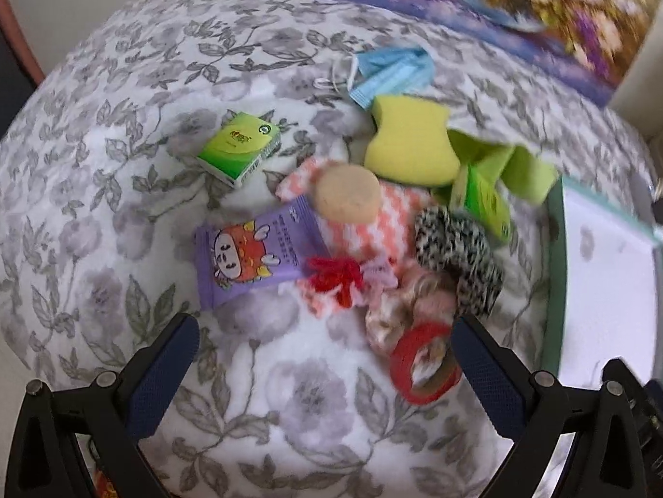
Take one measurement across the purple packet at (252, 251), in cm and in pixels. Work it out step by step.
Physical size ≈ 9.5 cm
Endpoints: (196, 271), (319, 229)
Size in the image = √((319 − 196)² + (271 − 229)²) = 130 px
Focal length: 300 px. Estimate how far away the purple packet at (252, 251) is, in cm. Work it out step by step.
Distance = focal length × physical size ÷ size in the image = 300 × 9.5 ÷ 130 = 21.9 cm
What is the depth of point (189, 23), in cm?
36.5
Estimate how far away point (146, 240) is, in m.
0.23
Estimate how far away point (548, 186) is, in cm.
19.7
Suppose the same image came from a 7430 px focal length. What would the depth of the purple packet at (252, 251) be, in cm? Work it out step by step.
Distance = focal length × physical size ÷ size in the image = 7430 × 9.5 ÷ 130 = 543.0 cm
